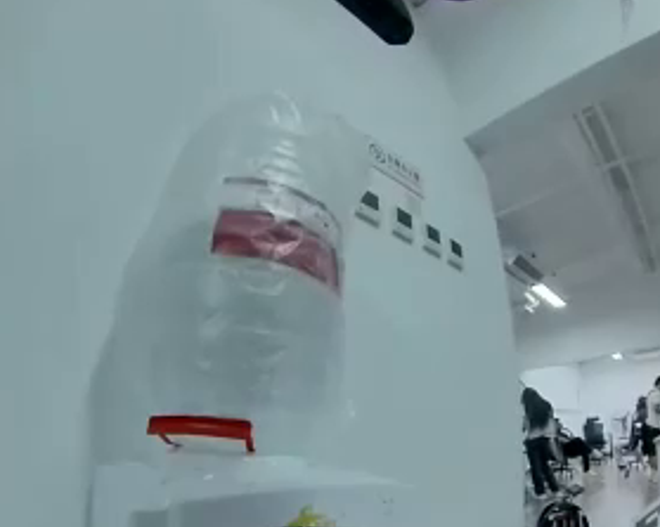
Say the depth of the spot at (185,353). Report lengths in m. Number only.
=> 0.357
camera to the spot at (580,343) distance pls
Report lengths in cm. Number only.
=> 580.1
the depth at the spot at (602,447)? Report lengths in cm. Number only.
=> 503.3
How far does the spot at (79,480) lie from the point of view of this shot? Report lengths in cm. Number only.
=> 34.8
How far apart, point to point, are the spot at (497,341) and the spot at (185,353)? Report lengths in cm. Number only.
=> 118.8
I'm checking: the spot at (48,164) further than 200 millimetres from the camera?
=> yes
